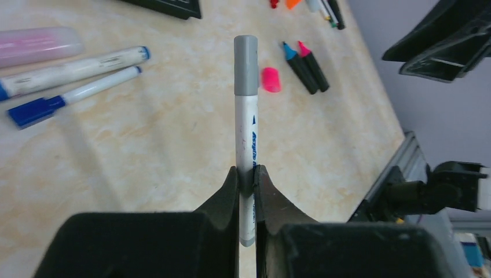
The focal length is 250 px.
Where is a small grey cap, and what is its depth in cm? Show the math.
Position in the image: (246, 68)
Edges: (246, 35), (246, 95)
Apparent size = 95 − 35 = 60 px
Real size ≈ 2.9 cm
Depth = focal length × real size ÷ apparent size = 250 × 2.9 ÷ 60 = 12.1 cm
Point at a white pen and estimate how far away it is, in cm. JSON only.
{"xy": [33, 112], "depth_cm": 17.3}
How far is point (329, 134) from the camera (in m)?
0.434
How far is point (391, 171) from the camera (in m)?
0.544
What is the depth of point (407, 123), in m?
0.720
